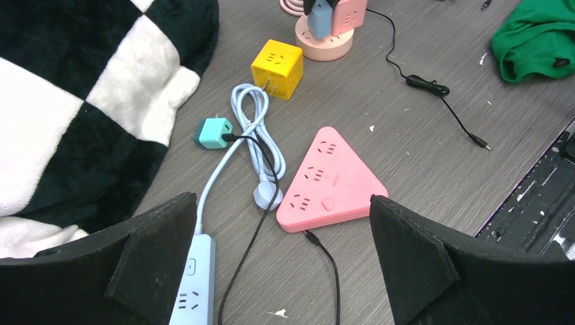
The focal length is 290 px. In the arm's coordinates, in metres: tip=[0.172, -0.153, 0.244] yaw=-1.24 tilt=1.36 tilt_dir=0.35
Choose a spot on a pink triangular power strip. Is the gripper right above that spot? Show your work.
Pink triangular power strip: pixel (336, 183)
Where the gripper would land: (299, 268)
Gap right in the picture: about 0.049 m
Gap up in the picture: about 0.093 m
Picture right, in the arm's axes = (cos(yaw), sin(yaw)) = (cos(-1.24), sin(-1.24)) = (0.325, -0.946)
Picture up, in the arm's axes = (-sin(yaw), cos(yaw)) = (0.946, 0.325)
Move = gap right * picture right + gap up * picture up = 0.049 * (0.325, -0.946) + 0.093 * (0.946, 0.325) = (0.104, -0.016) m
Goal = tip + move = (0.172, -0.153) + (0.104, -0.016) = (0.276, -0.169) m
Length of the move = sqrt(0.104^2 + (-0.016)^2) = 0.105 m
Lined up (within 0.02 m)? 0.105 >= 0.02, so no
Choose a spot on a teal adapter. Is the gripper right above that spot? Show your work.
Teal adapter: pixel (214, 126)
Where the gripper would land: (299, 268)
Gap right in the picture: about -0.116 m
Gap up in the picture: about 0.189 m
Picture right, in the arm's axes = (cos(yaw), sin(yaw)) = (cos(-1.24), sin(-1.24)) = (0.325, -0.946)
Picture up, in the arm's axes = (-sin(yaw), cos(yaw)) = (0.946, 0.325)
Move = gap right * picture right + gap up * picture up = -0.116 * (0.325, -0.946) + 0.189 * (0.946, 0.325) = (0.141, 0.171) m
Goal = tip + move = (0.172, -0.153) + (0.141, 0.171) = (0.313, 0.018) m
Length of the move = sqrt(0.141^2 + 0.171^2) = 0.222 m
Lined up (within 0.02 m)? 0.222 >= 0.02, so no
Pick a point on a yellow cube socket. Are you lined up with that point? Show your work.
Yellow cube socket: pixel (278, 62)
Where the gripper would land: (299, 268)
Gap right in the picture: about -0.022 m
Gap up in the picture: about 0.276 m
Picture right, in the arm's axes = (cos(yaw), sin(yaw)) = (cos(-1.24), sin(-1.24)) = (0.325, -0.946)
Picture up, in the arm's axes = (-sin(yaw), cos(yaw)) = (0.946, 0.325)
Move = gap right * picture right + gap up * picture up = -0.022 * (0.325, -0.946) + 0.276 * (0.946, 0.325) = (0.254, 0.111) m
Goal = tip + move = (0.172, -0.153) + (0.254, 0.111) = (0.426, -0.042) m
Length of the move = sqrt(0.254^2 + 0.111^2) = 0.277 m
Lined up (within 0.02 m)? 0.277 >= 0.02, so no
